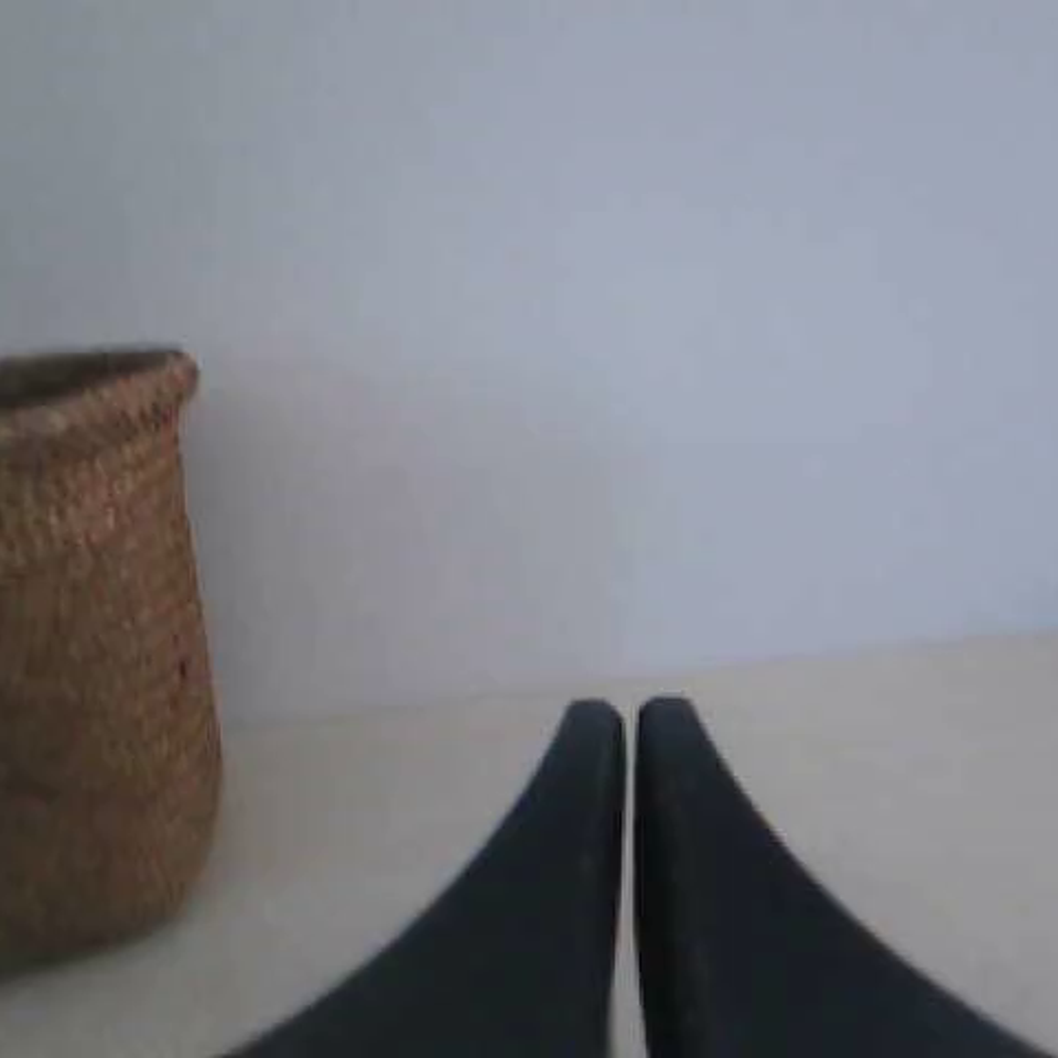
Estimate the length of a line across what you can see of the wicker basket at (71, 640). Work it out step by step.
Physical span ≈ 30.3 cm
Edges: (81, 353), (81, 953)
Apparent span = 953 − 353 = 600 px
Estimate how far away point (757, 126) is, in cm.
60.5
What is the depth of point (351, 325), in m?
0.619
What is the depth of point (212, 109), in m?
0.580
